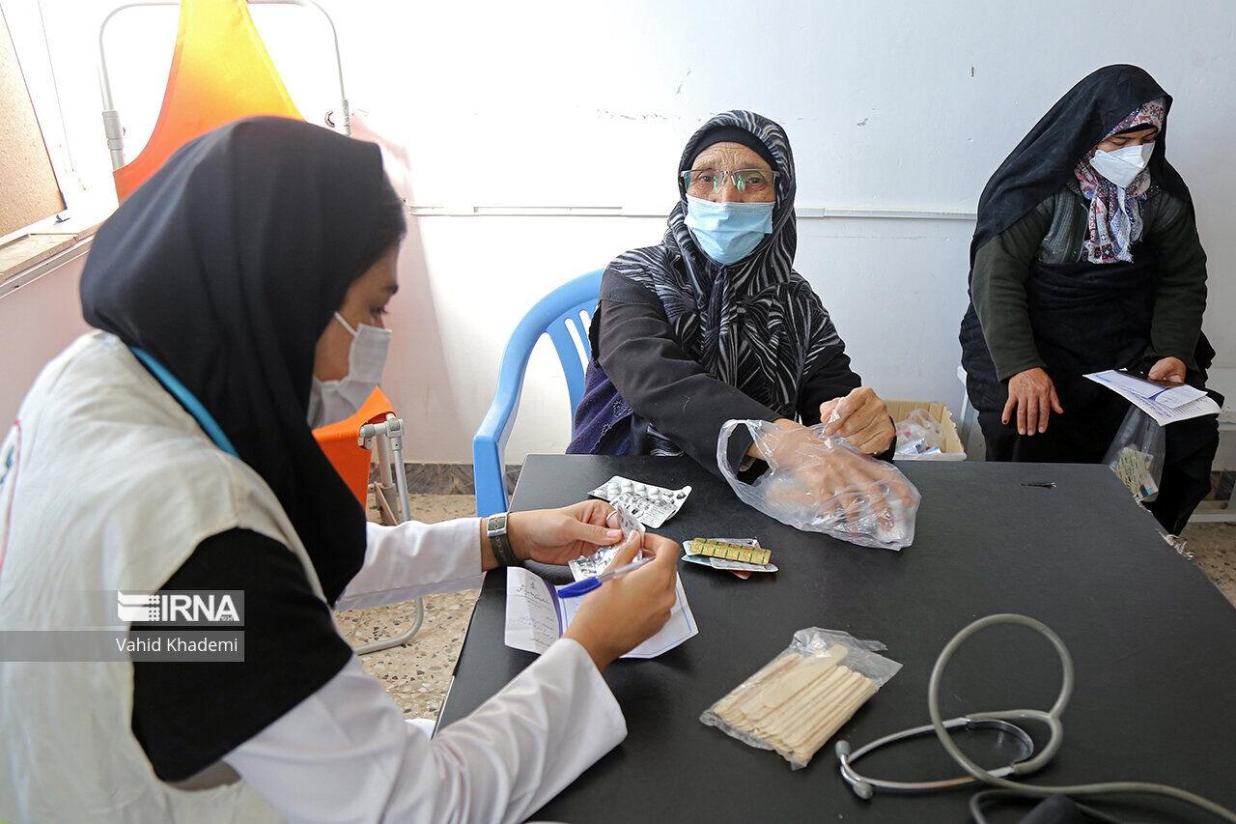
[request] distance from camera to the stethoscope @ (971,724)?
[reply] 1.12 metres
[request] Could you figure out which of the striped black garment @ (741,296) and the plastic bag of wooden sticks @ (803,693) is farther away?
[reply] The striped black garment
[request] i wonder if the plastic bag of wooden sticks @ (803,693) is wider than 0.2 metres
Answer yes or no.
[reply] No
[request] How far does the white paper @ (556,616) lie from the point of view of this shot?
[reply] 1.29 metres
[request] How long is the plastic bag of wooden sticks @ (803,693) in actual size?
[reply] 0.18 metres
